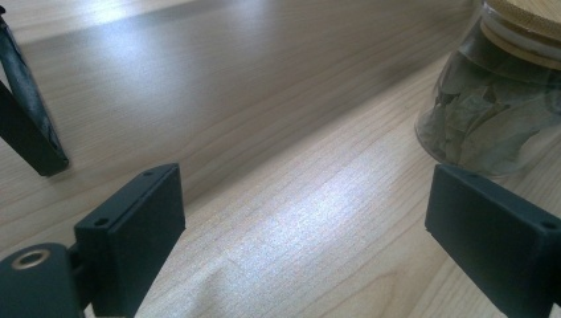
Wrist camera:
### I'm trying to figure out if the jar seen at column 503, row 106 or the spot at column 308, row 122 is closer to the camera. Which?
The jar seen at column 503, row 106.

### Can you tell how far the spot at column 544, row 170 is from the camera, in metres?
Approximately 0.169 m.

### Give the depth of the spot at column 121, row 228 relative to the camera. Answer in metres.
Approximately 0.063 m.

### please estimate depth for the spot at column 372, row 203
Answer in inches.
Approximately 5.9 in.

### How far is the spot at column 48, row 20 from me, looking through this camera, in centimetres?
Approximately 26.0 cm.

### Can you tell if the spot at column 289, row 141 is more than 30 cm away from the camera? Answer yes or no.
No.

